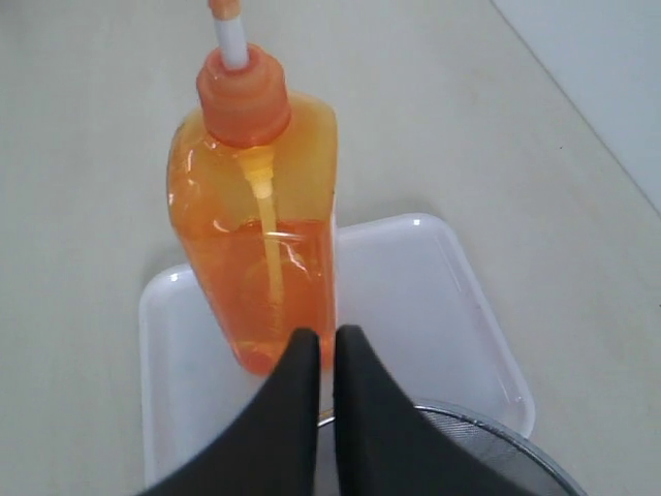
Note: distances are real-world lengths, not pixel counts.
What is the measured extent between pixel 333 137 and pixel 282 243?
5.2 centimetres

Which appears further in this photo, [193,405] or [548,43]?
[548,43]

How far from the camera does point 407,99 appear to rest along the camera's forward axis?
0.540 m

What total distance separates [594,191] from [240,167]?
0.377m

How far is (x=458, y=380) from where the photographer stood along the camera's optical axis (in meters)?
0.370

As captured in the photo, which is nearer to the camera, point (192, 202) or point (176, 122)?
point (192, 202)

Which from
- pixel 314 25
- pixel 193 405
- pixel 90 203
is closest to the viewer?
pixel 193 405

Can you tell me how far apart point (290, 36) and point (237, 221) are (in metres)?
0.443

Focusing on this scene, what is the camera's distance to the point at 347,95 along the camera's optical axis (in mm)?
544

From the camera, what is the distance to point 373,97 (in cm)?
54.1

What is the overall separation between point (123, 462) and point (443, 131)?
1.293 ft

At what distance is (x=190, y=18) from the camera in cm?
62.9

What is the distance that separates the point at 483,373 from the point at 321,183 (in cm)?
23.2

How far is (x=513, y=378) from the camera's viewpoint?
1.203ft

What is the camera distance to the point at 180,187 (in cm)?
21.9

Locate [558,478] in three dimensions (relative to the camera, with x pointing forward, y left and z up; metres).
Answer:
(0.267, -0.119, -0.132)

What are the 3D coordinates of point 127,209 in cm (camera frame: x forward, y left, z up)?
(46.2, 18.2, 1.5)

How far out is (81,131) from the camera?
518 millimetres

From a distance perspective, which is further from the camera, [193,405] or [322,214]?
[193,405]

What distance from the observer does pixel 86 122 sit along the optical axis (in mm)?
526

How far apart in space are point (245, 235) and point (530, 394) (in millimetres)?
252

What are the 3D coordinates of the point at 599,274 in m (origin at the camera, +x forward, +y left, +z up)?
(0.418, -0.220, -0.040)

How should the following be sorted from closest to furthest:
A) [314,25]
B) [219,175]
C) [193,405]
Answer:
[219,175] → [193,405] → [314,25]
